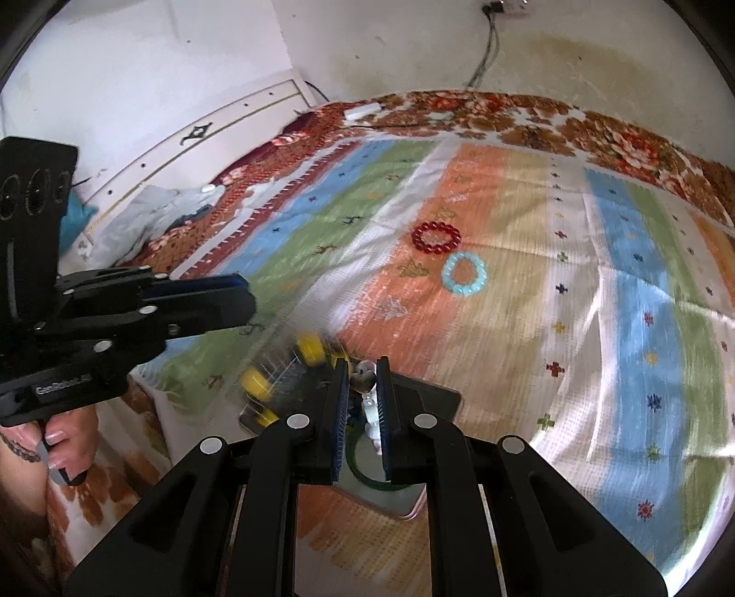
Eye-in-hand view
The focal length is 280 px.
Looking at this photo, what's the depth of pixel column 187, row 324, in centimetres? Approx. 9.8 centimetres
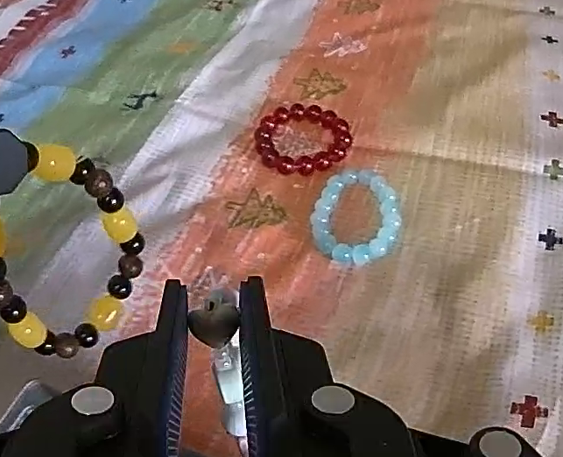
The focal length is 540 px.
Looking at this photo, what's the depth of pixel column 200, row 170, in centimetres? Approx. 38.0 centimetres
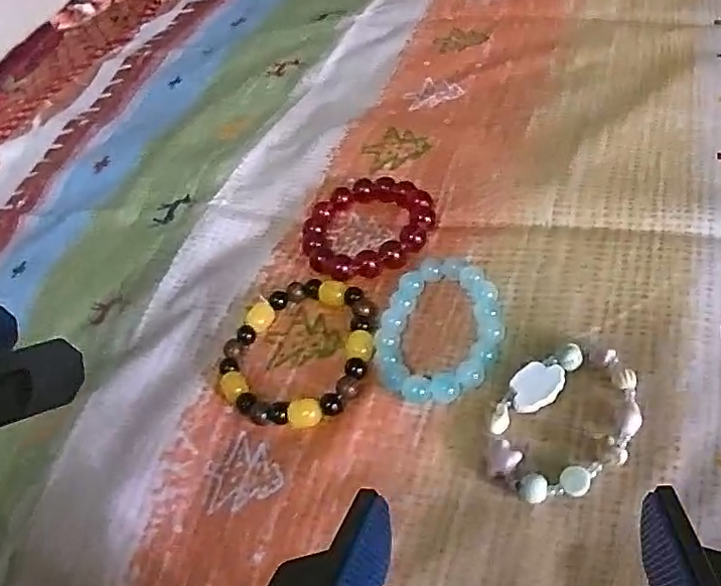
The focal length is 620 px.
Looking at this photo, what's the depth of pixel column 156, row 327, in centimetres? Approx. 32.4 centimetres
